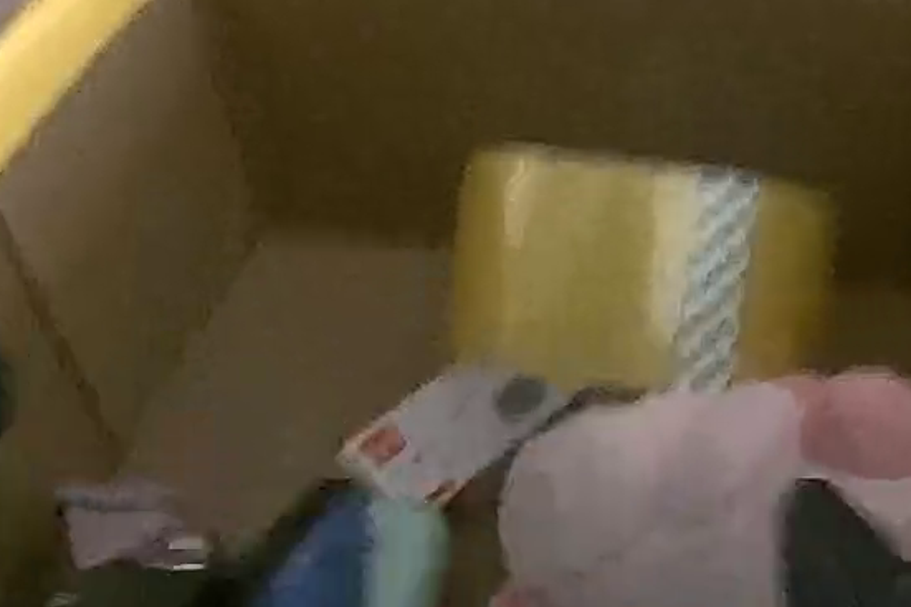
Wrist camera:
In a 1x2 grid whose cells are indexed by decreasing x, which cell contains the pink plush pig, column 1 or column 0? column 0
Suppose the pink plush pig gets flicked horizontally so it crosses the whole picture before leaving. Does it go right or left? left
